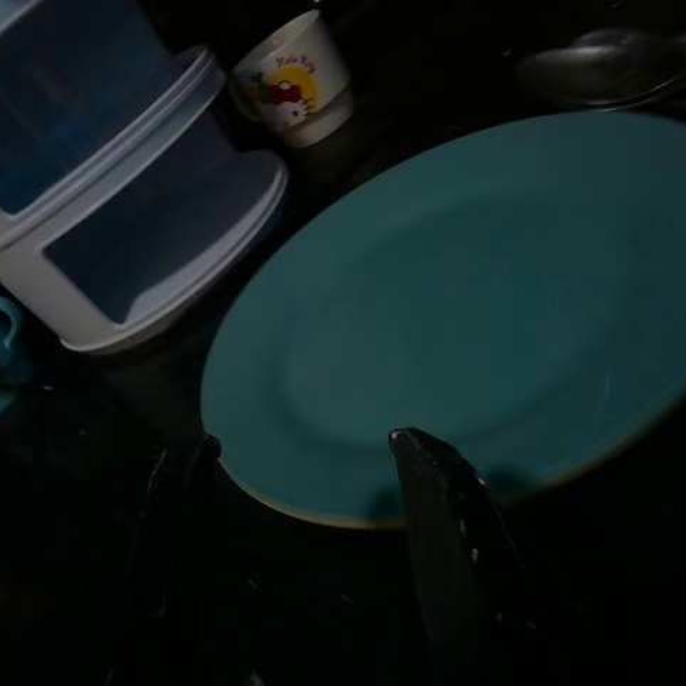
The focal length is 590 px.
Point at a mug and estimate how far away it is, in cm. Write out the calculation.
Location: (292, 85)
Endpoints: (249, 118), (340, 57)
Apparent size = √((340 − 249)² + (118 − 57)²) = 110 px
Actual size ≈ 9.1 cm
Distance from the camera = focal length × actual size ÷ apparent size = 590 × 9.1 ÷ 110 = 48.8 cm
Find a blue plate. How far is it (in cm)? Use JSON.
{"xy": [508, 299], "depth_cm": 22.7}
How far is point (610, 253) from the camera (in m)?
0.209
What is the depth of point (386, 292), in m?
0.279
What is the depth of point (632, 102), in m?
0.269
